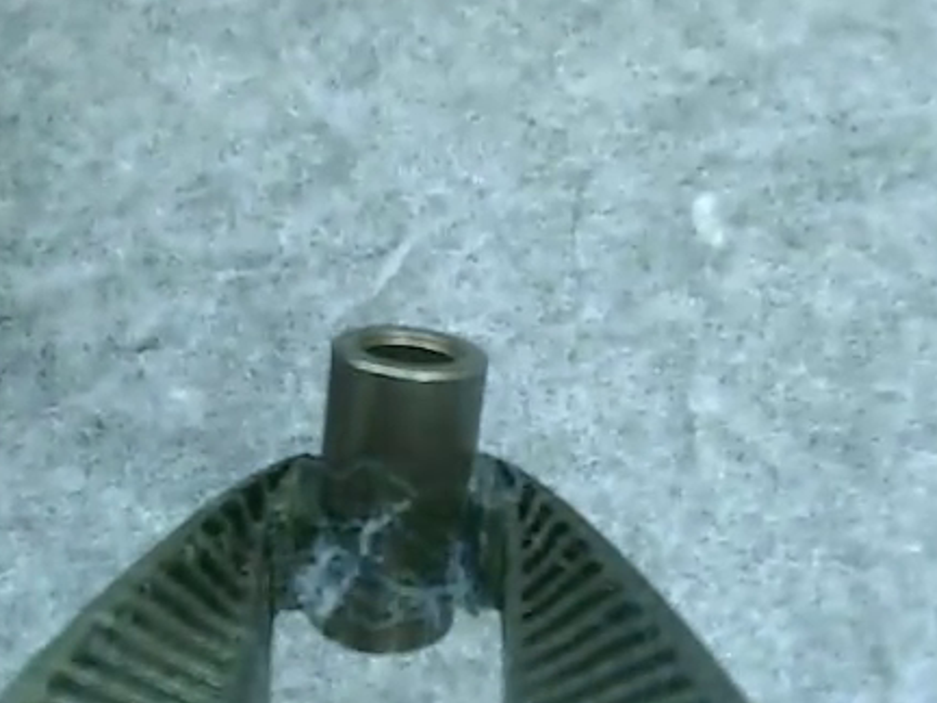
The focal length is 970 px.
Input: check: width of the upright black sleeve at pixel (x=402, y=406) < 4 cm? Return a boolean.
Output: True
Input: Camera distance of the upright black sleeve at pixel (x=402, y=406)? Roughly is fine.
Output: 4 in
